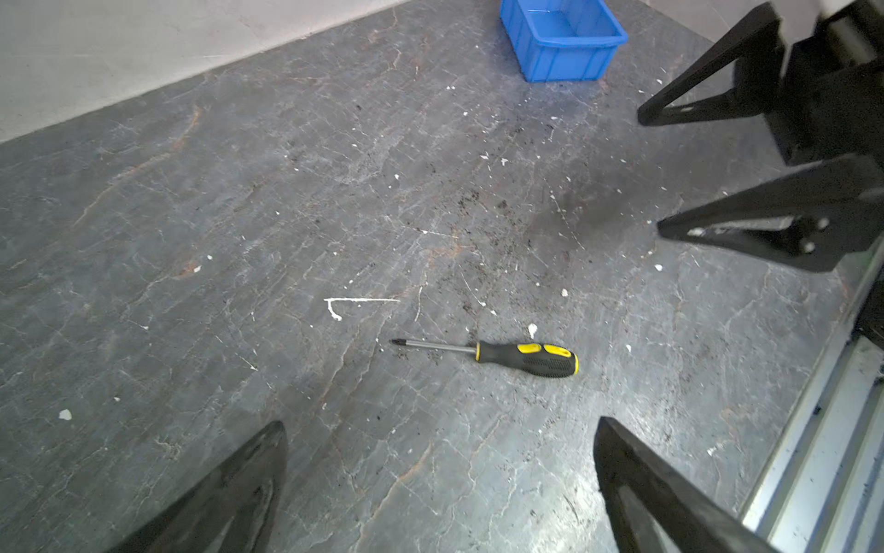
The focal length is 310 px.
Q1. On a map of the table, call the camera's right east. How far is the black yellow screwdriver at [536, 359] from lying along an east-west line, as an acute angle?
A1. Approx. 9°

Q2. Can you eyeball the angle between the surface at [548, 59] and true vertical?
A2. Approx. 8°

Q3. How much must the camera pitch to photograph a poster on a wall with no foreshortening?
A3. Approx. 63°

